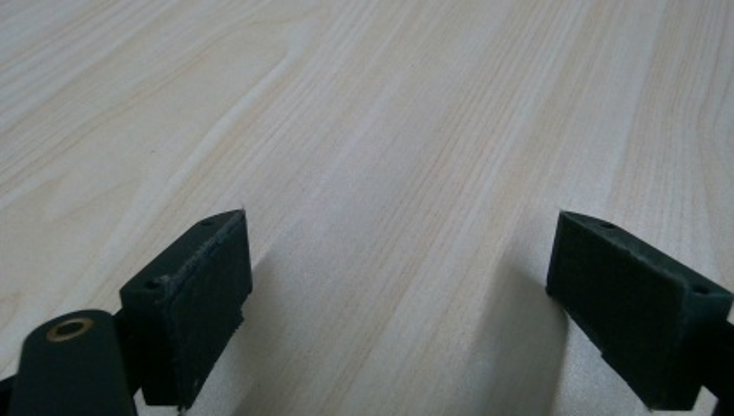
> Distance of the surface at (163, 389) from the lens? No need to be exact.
about 0.06 m
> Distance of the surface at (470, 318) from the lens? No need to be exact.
about 0.10 m
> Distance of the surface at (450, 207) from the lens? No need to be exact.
about 0.11 m
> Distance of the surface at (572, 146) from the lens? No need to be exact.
about 0.12 m
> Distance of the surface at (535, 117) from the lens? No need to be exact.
about 0.13 m
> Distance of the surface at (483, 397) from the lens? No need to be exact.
about 0.09 m
